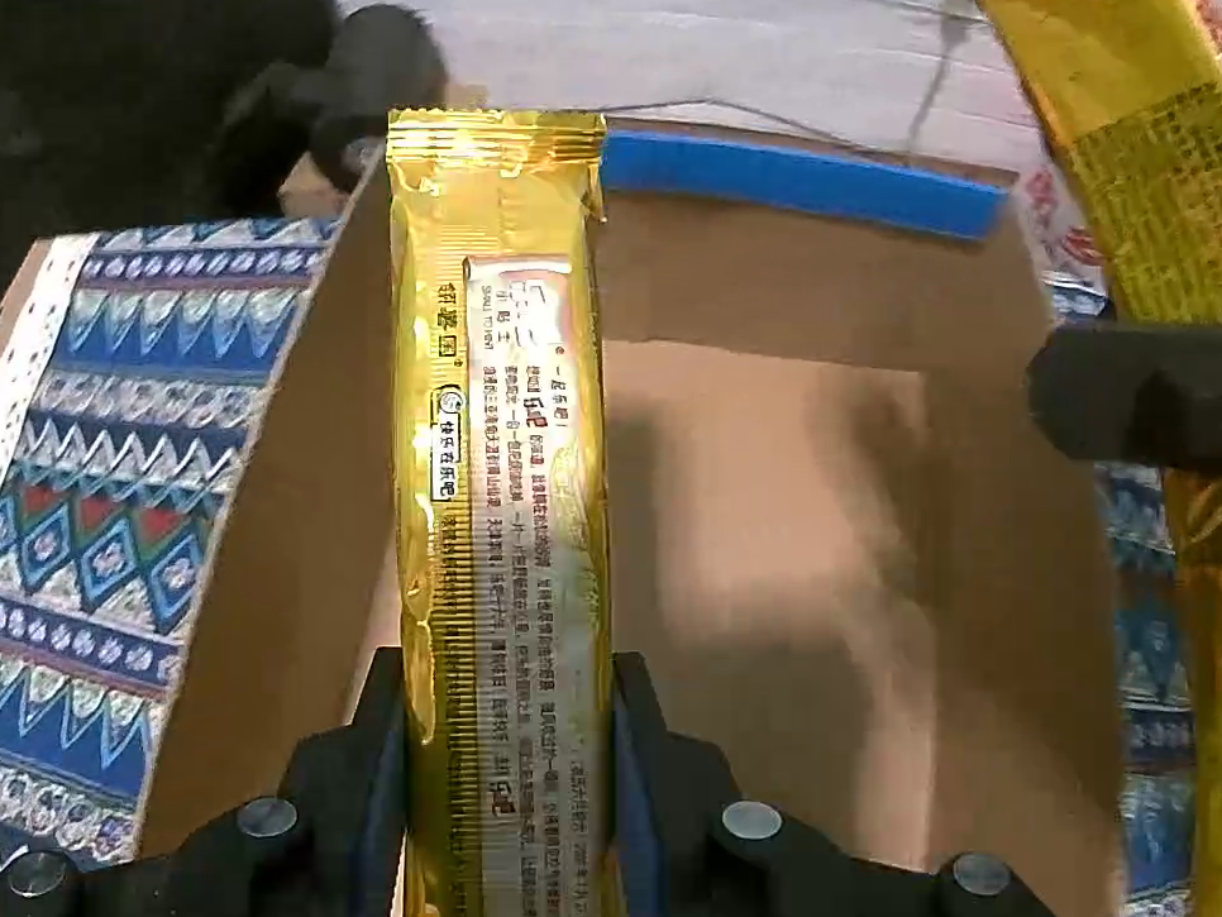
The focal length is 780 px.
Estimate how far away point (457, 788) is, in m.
0.100
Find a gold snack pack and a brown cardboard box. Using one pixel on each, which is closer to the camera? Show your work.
Gold snack pack: at (510, 911), depth ≈ 9.5 cm
Brown cardboard box: at (862, 579), depth ≈ 27.2 cm
Compare the depths: 9.5 < 27.2
Answer: gold snack pack
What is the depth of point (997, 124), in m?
0.754
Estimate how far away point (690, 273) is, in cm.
29.1
